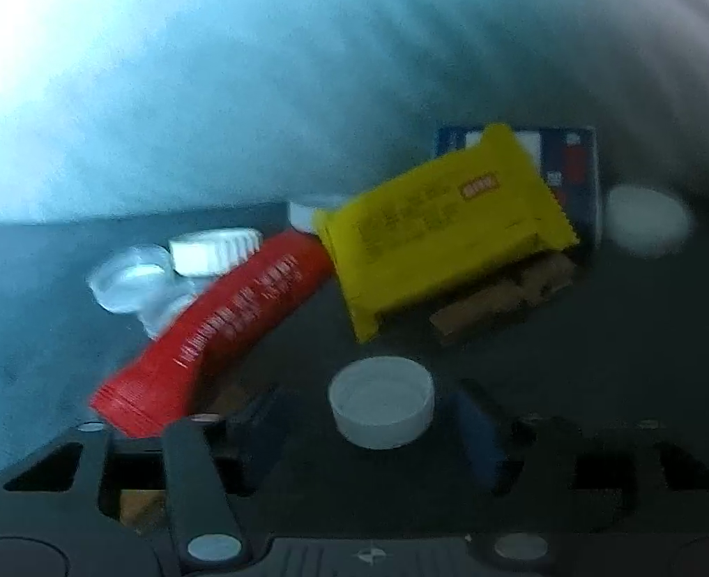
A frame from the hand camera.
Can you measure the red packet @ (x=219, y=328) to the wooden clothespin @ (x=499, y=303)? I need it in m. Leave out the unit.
0.117
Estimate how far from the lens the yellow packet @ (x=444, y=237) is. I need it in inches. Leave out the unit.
8.5
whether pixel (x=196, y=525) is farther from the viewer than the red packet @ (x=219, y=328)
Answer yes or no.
No
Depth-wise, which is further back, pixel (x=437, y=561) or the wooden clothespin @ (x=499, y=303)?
wooden clothespin @ (x=499, y=303)
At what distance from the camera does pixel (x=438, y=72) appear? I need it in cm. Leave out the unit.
22.3
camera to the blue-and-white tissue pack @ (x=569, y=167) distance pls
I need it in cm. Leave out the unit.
22.2
